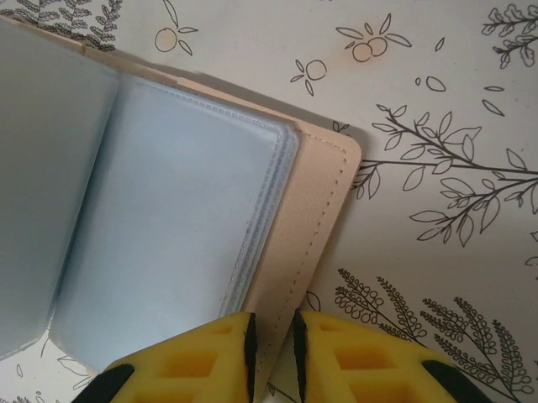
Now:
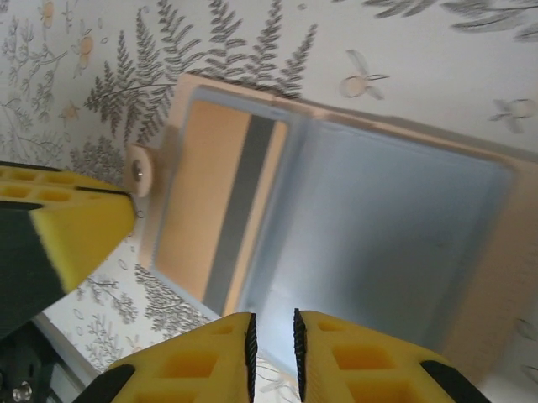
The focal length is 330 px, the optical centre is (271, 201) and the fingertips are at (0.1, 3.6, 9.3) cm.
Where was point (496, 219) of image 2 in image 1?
[288, 187]
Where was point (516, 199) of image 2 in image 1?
[303, 165]
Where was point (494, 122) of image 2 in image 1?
[293, 83]
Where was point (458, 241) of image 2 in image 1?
[250, 209]
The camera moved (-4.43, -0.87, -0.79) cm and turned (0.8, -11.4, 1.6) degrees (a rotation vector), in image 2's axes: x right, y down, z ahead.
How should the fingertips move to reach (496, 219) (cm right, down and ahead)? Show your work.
In image 1: (288, 187)
Lens distortion: small
With the camera's turn undone = (288, 187) rotated by (-0.8, 11.4, -1.6) degrees = (355, 190)
Parallax in x = 355 - 496 = -141 px
Pixels from centre = 355 - 271 = 84 px
Depth = (focal length · move right - pixels from centre · move ahead) / parallax = (330 · (-4.43) - 84 · (-0.79)) / (-141) = (-1461.9 - (-66.36)) / (-141) = -1395.54 / (-141) = 9.9 cm
Right of the camera = (x - centre x) · depth / focal length = (496 - 271) · 9.9 / 330 = 6.8 cm
Down from the camera = (y - centre y) · depth / focal length = (219 - 201) · 9.9 / 330 = 0.5 cm
From the fingertips = (right, down, depth) - fingertips = (6.8, 0.5, 9.9) - (0.1, 3.6, 9.3) = (6.7, -3.1, 0.6) cm
Between the fingers? no
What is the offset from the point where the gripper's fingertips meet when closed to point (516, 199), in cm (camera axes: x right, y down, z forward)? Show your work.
In image 1: (303, 165)
Lens distortion: small
With the camera's turn undone = (303, 165) rotated by (-0.8, 11.4, -1.6) degrees = (370, 166)
Parallax in x = 370 - 516 = -146 px
Pixels from centre = 370 - 271 = 99 px
Depth = (focal length · move right - pixels from centre · move ahead) / parallax = (330 · (-4.43) - 99 · (-0.79)) / (-146) = (-1461.9 - (-78.21)) / (-146) = -1383.69 / (-146) = 9.5 cm
Right of the camera = (x - centre x) · depth / focal length = (516 - 271) · 9.5 / 330 = 7.1 cm
Down from the camera = (y - centre y) · depth / focal length = (199 - 201) · 9.5 / 330 = -0.1 cm
From the fingertips = (right, down, depth) - fingertips = (7.1, -0.1, 9.5) - (0.1, 3.6, 9.3) = (7.0, -3.7, 0.2) cm
Between the fingers? no
